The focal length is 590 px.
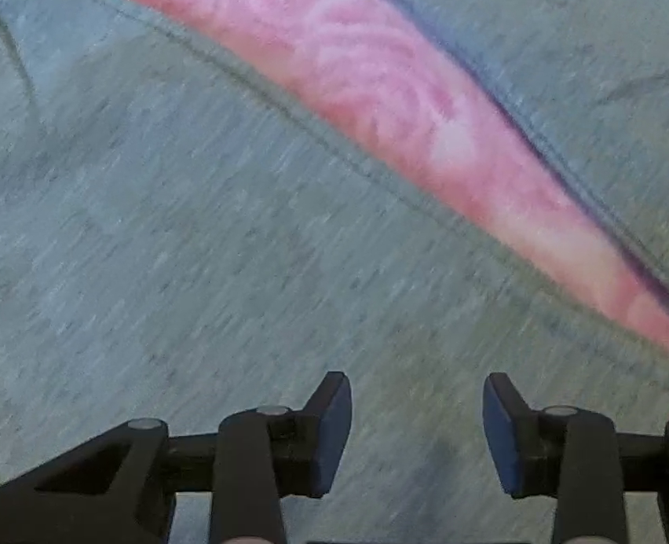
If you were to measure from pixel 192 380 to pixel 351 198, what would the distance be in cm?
10.0

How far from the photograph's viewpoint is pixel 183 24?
0.286 metres

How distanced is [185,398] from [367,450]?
0.231 ft

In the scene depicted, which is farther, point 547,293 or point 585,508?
point 547,293

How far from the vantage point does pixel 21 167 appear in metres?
0.251

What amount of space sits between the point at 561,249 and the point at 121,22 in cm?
25.3

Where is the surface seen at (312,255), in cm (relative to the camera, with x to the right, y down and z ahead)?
(-0.9, -0.6, 23.8)

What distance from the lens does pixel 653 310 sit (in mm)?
244

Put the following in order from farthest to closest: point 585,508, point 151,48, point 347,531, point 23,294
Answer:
point 151,48 → point 23,294 → point 347,531 → point 585,508

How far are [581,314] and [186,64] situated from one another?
0.218m

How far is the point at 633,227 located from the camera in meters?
0.250

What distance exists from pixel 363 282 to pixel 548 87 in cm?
14.5

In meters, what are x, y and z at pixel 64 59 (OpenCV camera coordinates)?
(-0.145, -0.107, 0.272)

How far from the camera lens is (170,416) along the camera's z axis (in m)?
0.213

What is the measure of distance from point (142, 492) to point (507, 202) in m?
0.227

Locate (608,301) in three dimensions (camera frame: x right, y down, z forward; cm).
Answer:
(12.3, 1.4, 24.5)

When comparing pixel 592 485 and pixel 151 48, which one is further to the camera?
pixel 151 48

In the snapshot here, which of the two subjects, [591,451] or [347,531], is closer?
[591,451]

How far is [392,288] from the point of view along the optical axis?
0.762 feet

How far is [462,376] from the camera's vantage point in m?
0.218

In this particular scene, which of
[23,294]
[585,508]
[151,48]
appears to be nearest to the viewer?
[585,508]

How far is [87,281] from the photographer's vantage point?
0.232 m

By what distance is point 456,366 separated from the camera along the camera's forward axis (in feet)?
0.721
